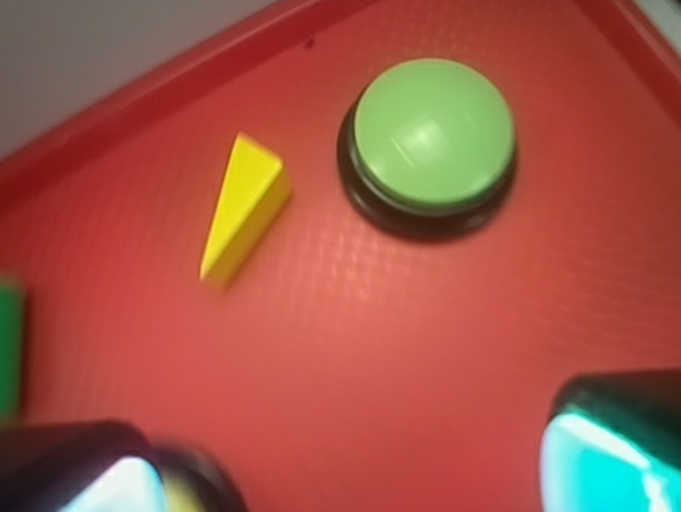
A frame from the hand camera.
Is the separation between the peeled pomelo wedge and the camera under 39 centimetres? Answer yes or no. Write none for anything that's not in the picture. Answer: none
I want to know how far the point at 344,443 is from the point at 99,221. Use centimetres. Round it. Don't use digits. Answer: sixteen centimetres
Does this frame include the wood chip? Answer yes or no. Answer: no
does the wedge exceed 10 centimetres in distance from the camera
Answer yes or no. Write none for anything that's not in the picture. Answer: yes
